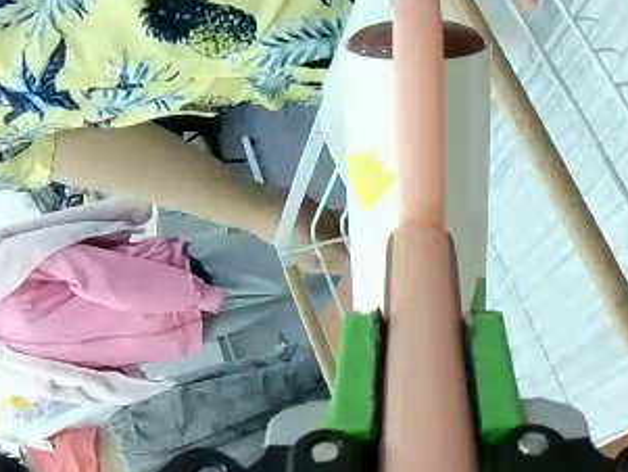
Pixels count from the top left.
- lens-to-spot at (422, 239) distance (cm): 16.1
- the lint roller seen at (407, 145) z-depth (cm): 16.7
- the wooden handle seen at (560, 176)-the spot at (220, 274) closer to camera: wooden handle seen at (560, 176)
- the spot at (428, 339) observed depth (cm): 13.3
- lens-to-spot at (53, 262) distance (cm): 206.3
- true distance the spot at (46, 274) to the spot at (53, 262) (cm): 4.1
